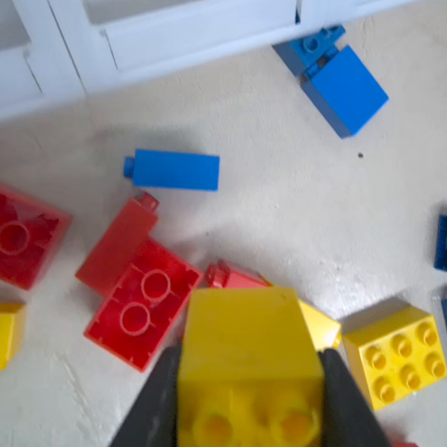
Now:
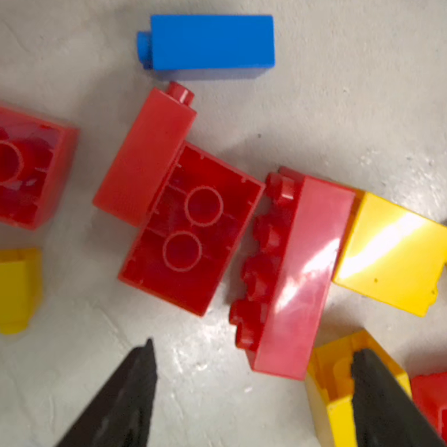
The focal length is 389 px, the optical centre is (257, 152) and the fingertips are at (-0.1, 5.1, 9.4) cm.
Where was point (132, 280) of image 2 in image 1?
[94, 337]
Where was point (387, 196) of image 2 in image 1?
[301, 291]
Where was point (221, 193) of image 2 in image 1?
[170, 277]
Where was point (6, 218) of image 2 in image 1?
[9, 279]
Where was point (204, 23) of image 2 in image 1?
[172, 158]
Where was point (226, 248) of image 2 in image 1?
[168, 319]
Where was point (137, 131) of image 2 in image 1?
[115, 225]
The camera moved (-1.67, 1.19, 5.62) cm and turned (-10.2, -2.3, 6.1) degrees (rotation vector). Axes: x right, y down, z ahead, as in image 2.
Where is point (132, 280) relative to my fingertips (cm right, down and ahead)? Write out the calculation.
Match in image 1: (94, 337)
Lens distortion: small, but non-square pixels can throw off triangulation
Depth ≈ 12.8 cm
Right of the camera ≈ -4.1 cm
Down from the camera ≈ 3.9 cm
Offset = (right, down, depth) − fingertips = (-4.1, 3.9, 12.8) − (-0.1, 5.1, 9.4) = (-4.0, -1.2, 3.4) cm
Between the fingers? no
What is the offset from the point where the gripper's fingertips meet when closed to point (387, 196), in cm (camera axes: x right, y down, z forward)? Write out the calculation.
Match in image 1: (301, 291)
Lens distortion: small
With the camera's turn undone = (301, 291) rotated by (10.2, 2.3, -6.1) degrees = (325, 212)
Parallax in x = 325 − 387 = -62 px
Pixels from centre = 325 − 257 = 68 px
Depth = (focal length × move right − pixels from centre × move ahead) ÷ parallax = (389 × (-1.67) − 68 × 5.62) ÷ (-62) = (-649.63 − 382.16) ÷ (-62) = -1031.79 ÷ (-62) = 16.6 cm
Right of the camera = (x − centre x) × depth ÷ focal length = (387 − 257) × 16.6 ÷ 389 = 5.5 cm
Down from the camera = (y − centre y) × depth ÷ focal length = (196 − 152) × 16.6 ÷ 389 = 1.9 cm
Offset = (right, down, depth) − fingertips = (5.5, 1.9, 16.6) − (-0.1, 5.1, 9.4) = (5.6, -3.2, 7.2) cm
Between the fingers? no
